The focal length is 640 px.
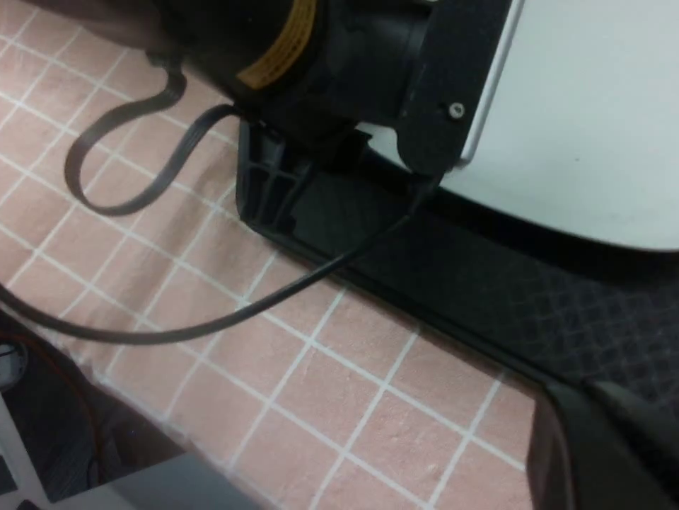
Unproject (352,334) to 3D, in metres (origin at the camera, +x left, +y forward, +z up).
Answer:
(-0.007, 0.348, -0.043)

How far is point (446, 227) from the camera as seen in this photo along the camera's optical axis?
360 mm

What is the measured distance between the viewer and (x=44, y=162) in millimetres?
438

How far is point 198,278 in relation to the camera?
1.251ft

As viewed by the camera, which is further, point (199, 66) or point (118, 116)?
point (118, 116)

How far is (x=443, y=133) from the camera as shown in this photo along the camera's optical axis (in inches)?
9.65

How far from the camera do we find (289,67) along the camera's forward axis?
0.245m

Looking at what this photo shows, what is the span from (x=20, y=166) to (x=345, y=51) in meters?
0.288

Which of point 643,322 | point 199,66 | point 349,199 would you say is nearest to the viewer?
point 199,66

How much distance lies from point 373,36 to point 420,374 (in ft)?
0.558

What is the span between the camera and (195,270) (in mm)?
383

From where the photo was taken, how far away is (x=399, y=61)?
24.7 centimetres

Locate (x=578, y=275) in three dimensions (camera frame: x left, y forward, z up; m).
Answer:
(-0.125, 0.335, -0.011)

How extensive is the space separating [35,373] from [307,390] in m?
0.755

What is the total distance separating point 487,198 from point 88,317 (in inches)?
9.68

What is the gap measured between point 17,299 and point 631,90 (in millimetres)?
388

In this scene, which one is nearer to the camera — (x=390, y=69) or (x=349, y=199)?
(x=390, y=69)

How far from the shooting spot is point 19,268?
0.411m

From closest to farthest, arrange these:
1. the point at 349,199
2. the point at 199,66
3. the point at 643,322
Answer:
1. the point at 199,66
2. the point at 643,322
3. the point at 349,199

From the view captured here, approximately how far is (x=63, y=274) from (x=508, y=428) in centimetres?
28.0

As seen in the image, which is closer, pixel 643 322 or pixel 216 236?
pixel 643 322

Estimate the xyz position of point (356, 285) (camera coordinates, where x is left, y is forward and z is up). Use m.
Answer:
(-0.010, 0.356, -0.017)

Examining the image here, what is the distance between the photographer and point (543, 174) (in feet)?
1.184
